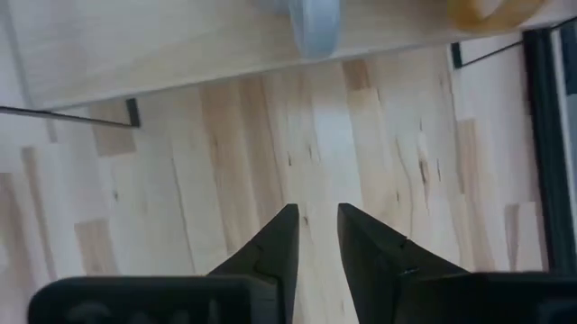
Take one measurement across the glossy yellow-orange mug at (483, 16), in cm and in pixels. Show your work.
Actual span ≈ 4.4 cm
Edge pixels: (450, 16), (530, 16)
Span in pixels = 530 − 450 = 80 px
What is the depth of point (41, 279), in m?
0.354
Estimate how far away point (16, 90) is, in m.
0.196
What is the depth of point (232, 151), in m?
0.349
